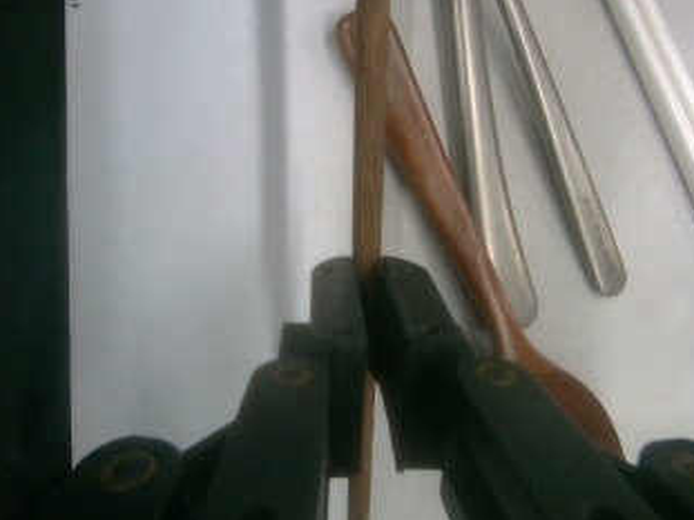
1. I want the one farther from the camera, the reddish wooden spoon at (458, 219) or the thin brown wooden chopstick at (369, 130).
The reddish wooden spoon, by depth.
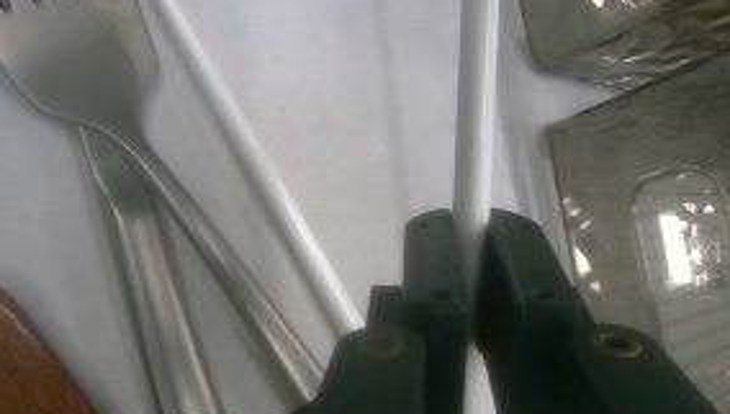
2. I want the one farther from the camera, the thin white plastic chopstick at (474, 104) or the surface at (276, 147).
The surface at (276, 147), by depth.
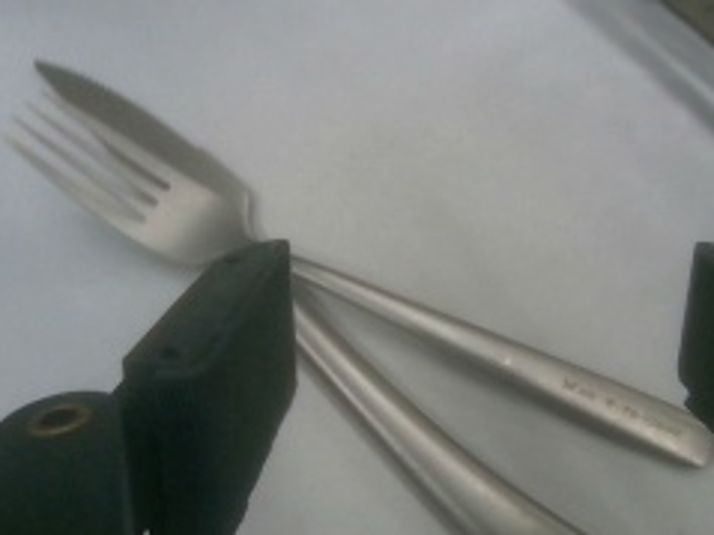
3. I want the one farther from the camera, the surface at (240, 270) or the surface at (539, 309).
The surface at (539, 309), by depth.
